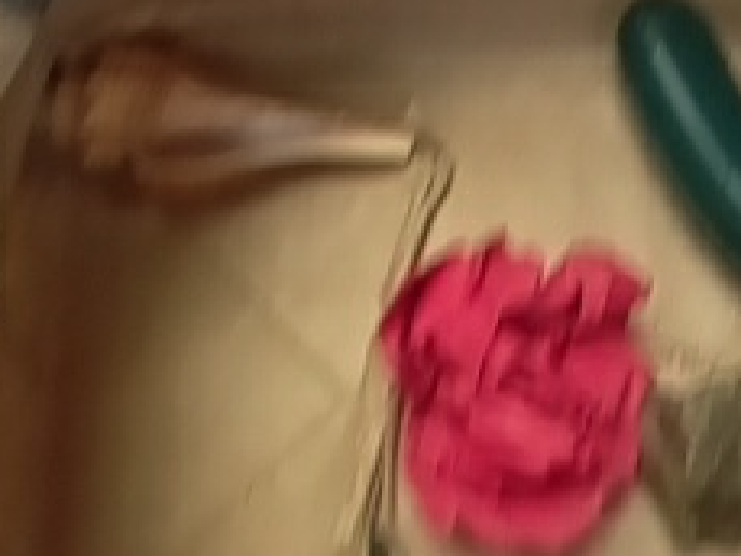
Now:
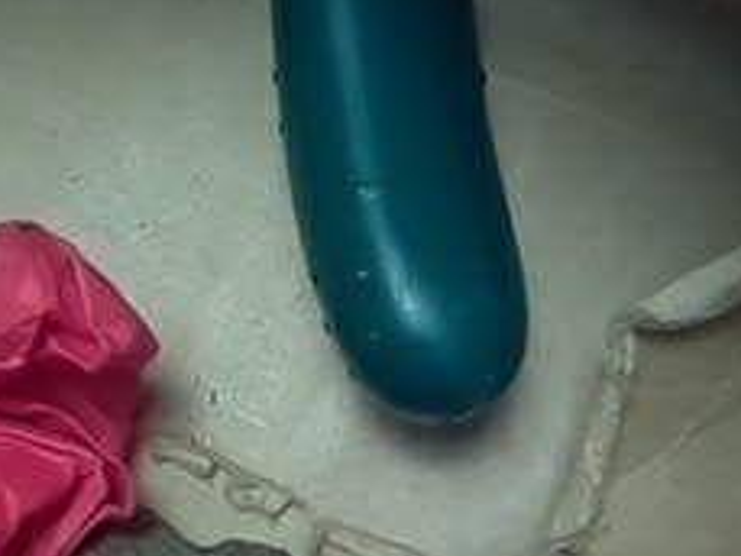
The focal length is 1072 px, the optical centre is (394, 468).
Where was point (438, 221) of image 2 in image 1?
out of view
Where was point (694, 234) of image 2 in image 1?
out of view
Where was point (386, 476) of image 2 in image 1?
out of view
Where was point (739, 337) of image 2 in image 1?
out of view
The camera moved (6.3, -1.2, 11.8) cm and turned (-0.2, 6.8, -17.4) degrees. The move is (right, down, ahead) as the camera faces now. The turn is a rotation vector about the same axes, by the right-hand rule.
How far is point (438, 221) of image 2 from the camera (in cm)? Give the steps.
Match in image 1: out of view, so can't triangulate
Depth by eye ≈ 11.7 cm
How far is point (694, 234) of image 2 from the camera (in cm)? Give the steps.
Match in image 1: out of view, so can't triangulate
Depth by eye ≈ 14.1 cm
